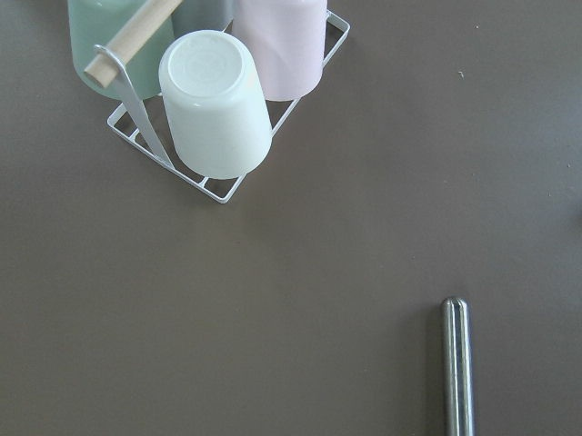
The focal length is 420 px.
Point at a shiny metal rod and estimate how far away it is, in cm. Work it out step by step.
Location: (456, 309)
Endpoints: (444, 367), (470, 366)
Size in pixels = √((470 - 444)² + (367 - 366)²) = 26 px
Real size ≈ 2.2 cm
Distance = focal length · real size / size in pixels = 420 · 2.2 / 26 = 35.5 cm
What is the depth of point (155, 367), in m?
0.363
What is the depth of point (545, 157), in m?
0.441
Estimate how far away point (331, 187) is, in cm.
41.2
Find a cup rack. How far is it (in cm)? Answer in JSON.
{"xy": [140, 127], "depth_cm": 31.9}
